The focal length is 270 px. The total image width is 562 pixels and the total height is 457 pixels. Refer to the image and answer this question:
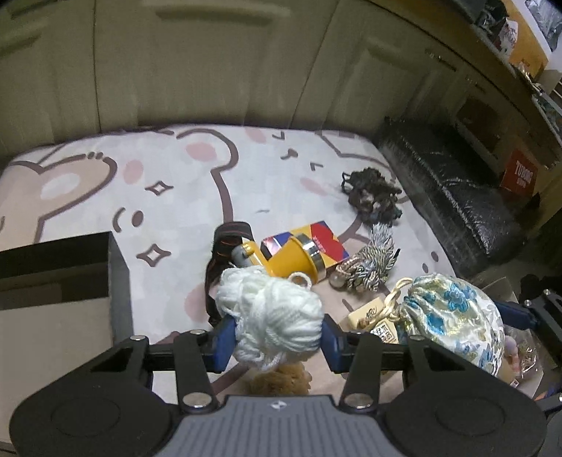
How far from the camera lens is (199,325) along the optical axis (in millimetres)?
236

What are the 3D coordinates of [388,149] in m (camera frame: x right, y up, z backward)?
(0.224, 0.169, -0.530)

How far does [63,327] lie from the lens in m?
0.191

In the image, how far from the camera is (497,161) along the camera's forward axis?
0.438 meters

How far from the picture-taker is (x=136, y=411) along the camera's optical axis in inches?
1.85

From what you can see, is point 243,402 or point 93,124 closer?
point 243,402

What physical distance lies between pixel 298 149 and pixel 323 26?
0.729 ft

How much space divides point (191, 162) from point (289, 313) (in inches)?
11.89

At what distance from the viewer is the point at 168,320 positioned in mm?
230

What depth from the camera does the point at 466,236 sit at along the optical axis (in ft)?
1.238

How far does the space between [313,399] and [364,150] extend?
1.747 feet

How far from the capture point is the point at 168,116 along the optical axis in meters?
0.408

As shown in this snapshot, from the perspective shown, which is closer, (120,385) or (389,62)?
(120,385)

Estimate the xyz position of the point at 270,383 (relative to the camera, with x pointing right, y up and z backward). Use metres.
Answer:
(-0.008, -0.129, -0.203)

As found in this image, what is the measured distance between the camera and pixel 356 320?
0.257m

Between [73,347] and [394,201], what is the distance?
0.448m

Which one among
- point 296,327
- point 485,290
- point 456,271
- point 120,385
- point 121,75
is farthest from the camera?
point 485,290
